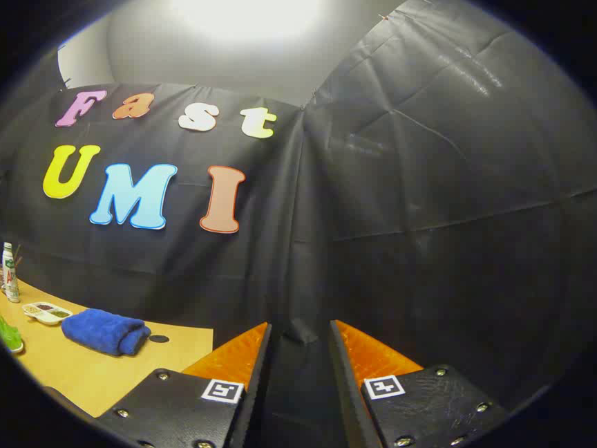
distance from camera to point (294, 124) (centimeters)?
70.8 centimeters

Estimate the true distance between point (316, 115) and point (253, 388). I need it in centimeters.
76.1 centimeters

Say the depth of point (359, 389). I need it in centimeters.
6.0 centimeters

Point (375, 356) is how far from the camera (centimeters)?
8.3 centimeters

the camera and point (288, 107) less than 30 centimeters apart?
No

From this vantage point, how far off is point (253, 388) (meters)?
0.061 meters

